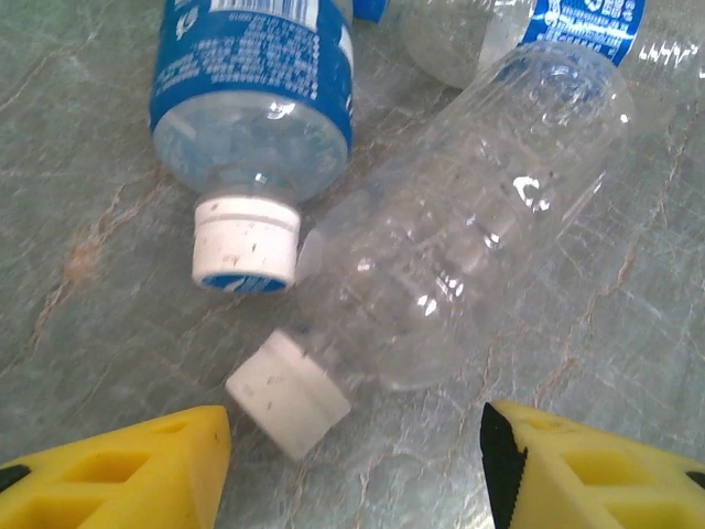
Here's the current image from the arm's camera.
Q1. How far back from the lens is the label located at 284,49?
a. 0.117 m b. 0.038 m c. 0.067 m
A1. a

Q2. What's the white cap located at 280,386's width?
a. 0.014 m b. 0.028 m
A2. b

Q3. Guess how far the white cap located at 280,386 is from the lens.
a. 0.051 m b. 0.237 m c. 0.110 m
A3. c

